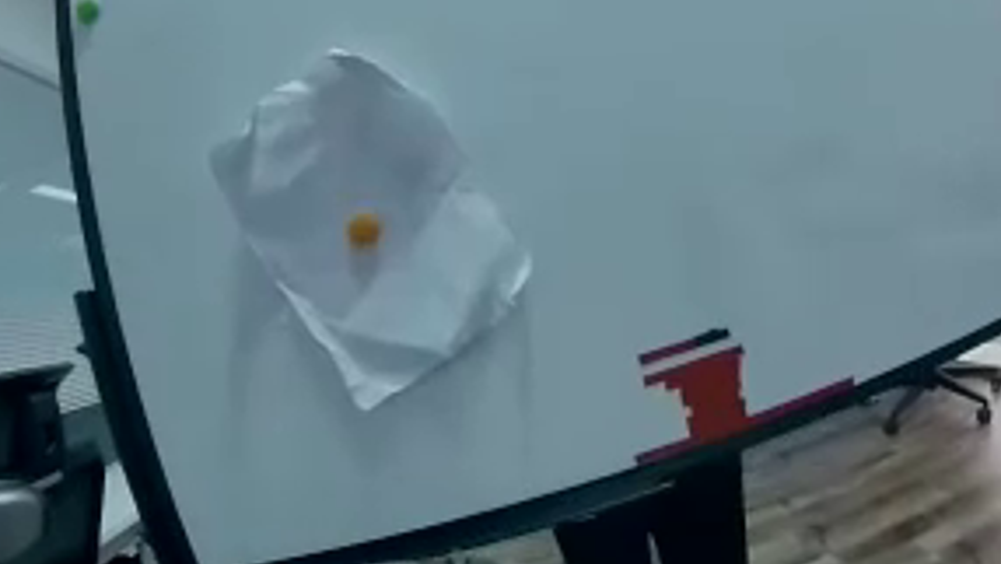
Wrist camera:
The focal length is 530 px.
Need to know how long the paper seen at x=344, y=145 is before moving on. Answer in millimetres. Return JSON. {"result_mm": 286}
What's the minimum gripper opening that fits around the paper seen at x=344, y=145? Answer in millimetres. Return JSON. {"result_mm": 202}
